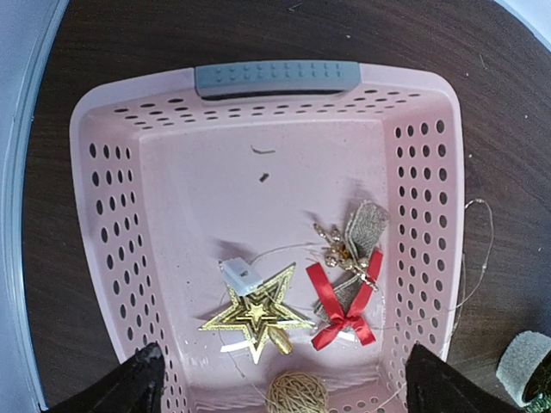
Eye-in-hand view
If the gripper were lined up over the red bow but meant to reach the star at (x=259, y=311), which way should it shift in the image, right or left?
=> left
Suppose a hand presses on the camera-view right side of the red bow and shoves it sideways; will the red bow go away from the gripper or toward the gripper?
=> toward the gripper
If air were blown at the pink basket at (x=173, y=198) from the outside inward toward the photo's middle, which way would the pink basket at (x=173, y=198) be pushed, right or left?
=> right
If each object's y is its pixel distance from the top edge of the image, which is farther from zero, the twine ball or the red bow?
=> the twine ball
